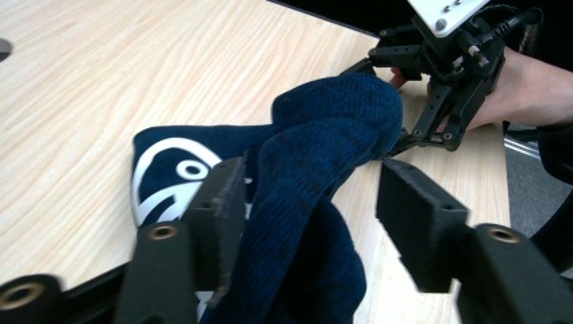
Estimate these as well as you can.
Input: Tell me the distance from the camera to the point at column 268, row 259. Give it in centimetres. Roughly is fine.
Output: 9
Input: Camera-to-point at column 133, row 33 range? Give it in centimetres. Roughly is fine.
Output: 33
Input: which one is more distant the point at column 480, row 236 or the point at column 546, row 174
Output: point at column 546, row 174
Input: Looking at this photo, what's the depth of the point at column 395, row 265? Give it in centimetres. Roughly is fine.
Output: 22
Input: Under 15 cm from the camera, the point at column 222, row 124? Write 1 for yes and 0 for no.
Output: 0
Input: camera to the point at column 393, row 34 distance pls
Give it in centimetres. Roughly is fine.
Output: 28
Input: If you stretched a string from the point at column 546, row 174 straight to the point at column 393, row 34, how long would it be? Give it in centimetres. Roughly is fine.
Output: 135
